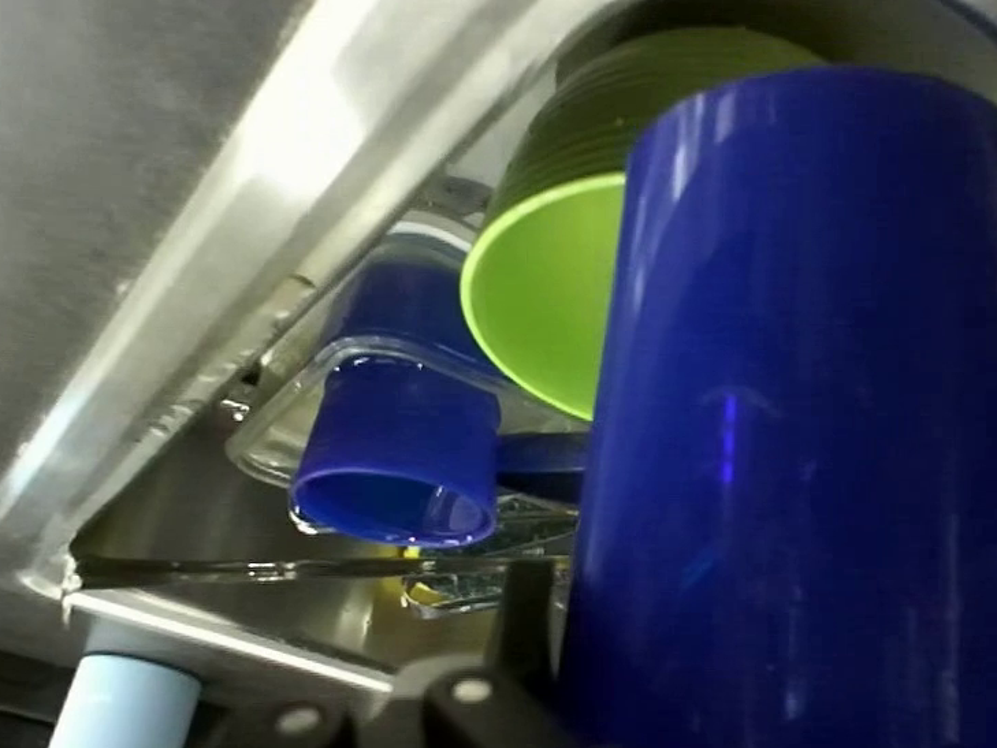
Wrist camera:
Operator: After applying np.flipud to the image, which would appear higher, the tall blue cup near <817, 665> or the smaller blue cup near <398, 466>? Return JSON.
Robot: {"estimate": "the tall blue cup"}
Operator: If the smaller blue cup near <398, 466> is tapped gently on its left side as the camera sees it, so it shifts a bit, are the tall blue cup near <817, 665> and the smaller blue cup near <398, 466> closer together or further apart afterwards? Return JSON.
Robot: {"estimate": "closer together"}
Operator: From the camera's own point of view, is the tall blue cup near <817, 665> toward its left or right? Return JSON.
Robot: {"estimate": "right"}
